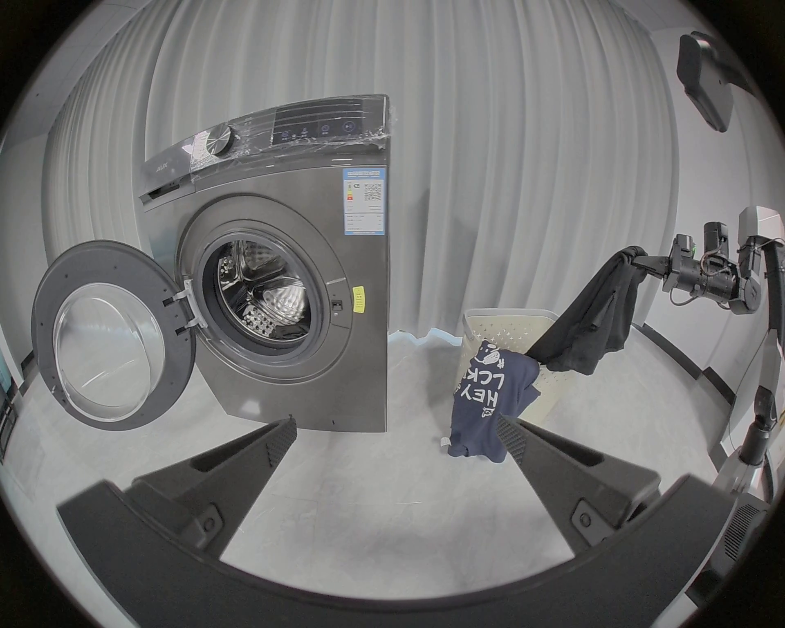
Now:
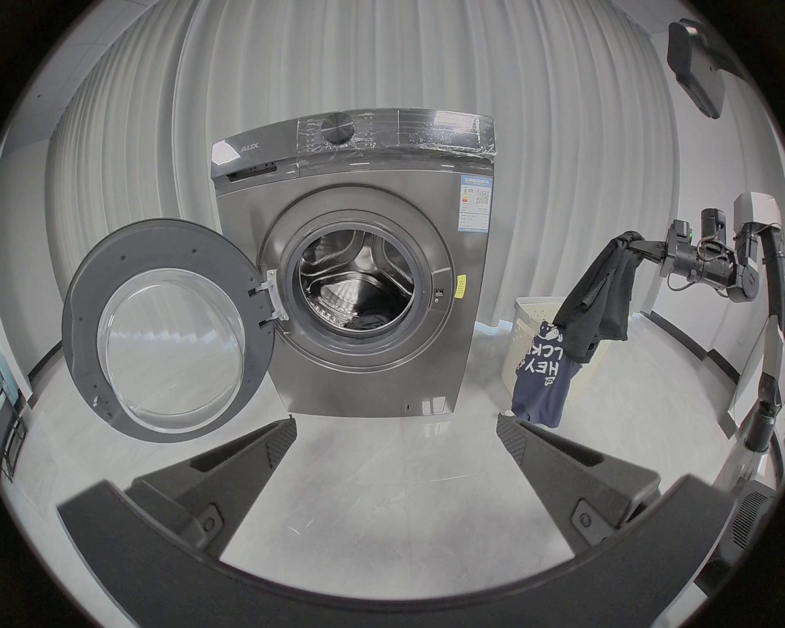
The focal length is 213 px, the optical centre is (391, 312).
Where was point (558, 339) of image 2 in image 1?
[498, 364]
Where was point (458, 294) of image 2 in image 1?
[357, 309]
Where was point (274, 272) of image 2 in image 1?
[189, 282]
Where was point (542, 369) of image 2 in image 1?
[480, 398]
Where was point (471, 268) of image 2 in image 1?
[367, 279]
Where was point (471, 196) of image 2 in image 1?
[357, 192]
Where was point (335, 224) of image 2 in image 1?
[227, 235]
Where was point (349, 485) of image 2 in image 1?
[266, 493]
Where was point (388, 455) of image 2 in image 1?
[309, 469]
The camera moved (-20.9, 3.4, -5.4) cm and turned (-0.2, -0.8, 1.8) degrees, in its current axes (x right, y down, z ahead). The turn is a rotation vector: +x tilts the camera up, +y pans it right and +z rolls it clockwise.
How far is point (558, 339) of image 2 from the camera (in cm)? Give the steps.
Match in image 1: (498, 364)
Lens distortion: too large to triangulate
Estimated depth ~ 49.0 cm
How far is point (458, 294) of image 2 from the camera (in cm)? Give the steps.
Match in image 1: (357, 309)
Lens distortion: small
Without the rotation = (357, 309) rotated by (0.2, 0.8, -1.8) degrees = (360, 309)
Shift in x = 360 - 458 = -98 px
Pixels from centre = 360 - 391 = -31 px
Depth = (focal length * move right - pixels from centre * move ahead) / shift = (213 * (-20.9) - (-31) * (-5.4)) / (-98) = (-4451.7 - 167.4) / (-98) = -4619.1 / (-98) = 47.1 cm
